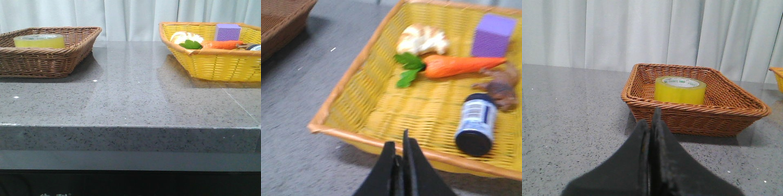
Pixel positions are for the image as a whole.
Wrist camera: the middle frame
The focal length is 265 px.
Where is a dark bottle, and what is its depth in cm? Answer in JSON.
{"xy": [476, 124], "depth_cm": 32.9}
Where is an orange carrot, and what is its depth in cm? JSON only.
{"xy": [462, 66], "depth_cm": 45.5}
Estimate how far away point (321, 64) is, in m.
0.519
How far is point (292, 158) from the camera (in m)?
0.351
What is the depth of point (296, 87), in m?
0.464
